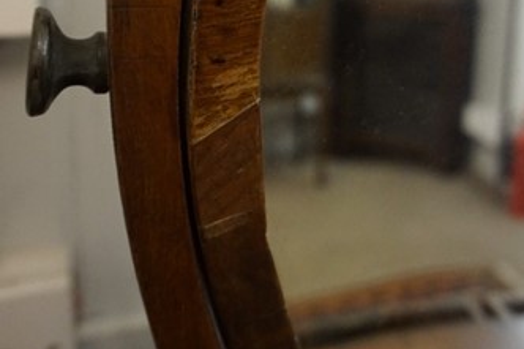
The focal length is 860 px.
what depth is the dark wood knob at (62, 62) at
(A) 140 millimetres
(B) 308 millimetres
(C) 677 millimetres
B
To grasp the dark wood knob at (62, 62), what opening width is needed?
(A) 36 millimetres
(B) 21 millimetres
A
